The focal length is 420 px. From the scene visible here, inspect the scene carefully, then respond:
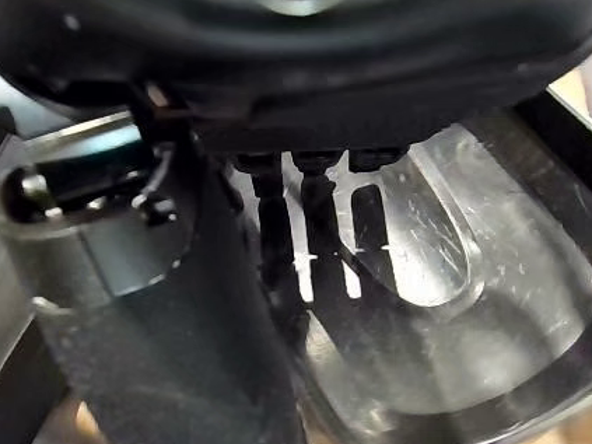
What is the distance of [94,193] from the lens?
0.171 feet

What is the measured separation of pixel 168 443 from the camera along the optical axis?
0.186ft

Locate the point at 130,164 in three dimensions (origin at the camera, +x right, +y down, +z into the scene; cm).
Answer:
(-2.1, -0.7, 5.3)

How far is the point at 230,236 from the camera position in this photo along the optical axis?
0.203 feet

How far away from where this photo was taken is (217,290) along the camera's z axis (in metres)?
0.06

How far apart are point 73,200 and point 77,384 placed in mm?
24

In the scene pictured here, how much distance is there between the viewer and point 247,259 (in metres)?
0.07

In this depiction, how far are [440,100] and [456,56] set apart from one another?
0.033 feet

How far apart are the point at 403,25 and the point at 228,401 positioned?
52mm

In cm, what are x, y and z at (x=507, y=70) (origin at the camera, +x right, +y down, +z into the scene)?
(2.7, -1.9, 5.6)

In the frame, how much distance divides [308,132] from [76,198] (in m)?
0.04

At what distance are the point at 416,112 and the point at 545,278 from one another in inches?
3.21

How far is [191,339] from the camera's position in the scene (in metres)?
0.05

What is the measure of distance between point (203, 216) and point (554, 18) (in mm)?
48

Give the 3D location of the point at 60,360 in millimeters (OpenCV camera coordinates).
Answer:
(-30, 17, 51)

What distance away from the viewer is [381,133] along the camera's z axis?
7.4 centimetres

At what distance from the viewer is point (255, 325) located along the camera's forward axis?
6.3 cm

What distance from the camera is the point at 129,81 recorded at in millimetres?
55
